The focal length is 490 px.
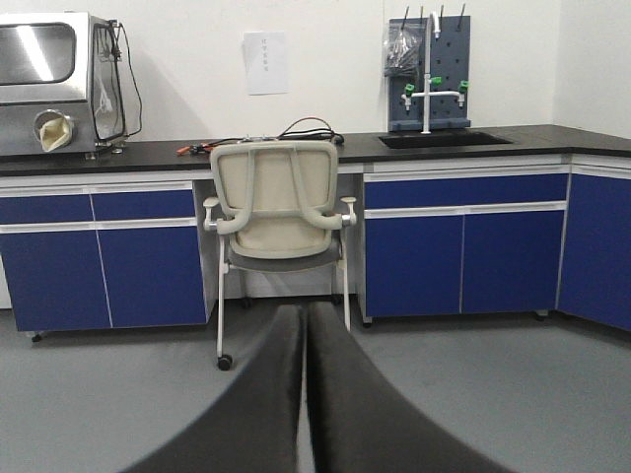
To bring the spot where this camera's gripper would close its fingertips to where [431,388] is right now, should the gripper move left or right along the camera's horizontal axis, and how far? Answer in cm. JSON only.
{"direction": "right", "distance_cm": 44.5}

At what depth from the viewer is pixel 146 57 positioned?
2373 millimetres

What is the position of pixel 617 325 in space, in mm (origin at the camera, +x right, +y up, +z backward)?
(1204, -430, -1885)

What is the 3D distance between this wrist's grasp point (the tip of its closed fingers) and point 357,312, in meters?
2.165

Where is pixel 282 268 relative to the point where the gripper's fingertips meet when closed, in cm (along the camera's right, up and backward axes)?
(-8.3, -16.9, -165.8)

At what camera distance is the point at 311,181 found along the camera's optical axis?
1.658m

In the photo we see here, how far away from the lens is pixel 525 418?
1.548 metres

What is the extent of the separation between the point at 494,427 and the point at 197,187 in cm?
132.0

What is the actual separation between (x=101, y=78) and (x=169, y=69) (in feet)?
1.301

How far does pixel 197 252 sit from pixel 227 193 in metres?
0.368

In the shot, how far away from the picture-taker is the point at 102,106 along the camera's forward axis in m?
2.071

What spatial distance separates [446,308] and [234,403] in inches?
82.25

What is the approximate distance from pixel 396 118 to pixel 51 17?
5.225ft

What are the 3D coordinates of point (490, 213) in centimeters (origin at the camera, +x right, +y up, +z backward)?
(73.2, 0.4, -192.4)

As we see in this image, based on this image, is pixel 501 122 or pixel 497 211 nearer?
pixel 497 211

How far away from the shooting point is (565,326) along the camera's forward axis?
81.30 inches

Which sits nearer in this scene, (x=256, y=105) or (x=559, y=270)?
(x=559, y=270)

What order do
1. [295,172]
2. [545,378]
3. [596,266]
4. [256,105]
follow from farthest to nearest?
[256,105] → [596,266] → [545,378] → [295,172]

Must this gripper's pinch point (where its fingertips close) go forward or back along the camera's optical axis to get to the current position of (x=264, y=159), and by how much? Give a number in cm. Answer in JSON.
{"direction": "forward", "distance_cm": 149.7}

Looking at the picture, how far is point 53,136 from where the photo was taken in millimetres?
1926

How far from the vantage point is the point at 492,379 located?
175.4 cm

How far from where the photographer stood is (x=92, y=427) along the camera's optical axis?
61.52 inches

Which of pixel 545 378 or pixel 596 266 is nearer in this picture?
pixel 545 378

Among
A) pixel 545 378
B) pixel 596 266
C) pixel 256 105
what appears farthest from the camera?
pixel 256 105

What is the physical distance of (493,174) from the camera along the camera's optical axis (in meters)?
1.877

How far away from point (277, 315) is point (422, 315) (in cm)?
212.4

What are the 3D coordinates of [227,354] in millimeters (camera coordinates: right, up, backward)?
(-302, -545, -1891)
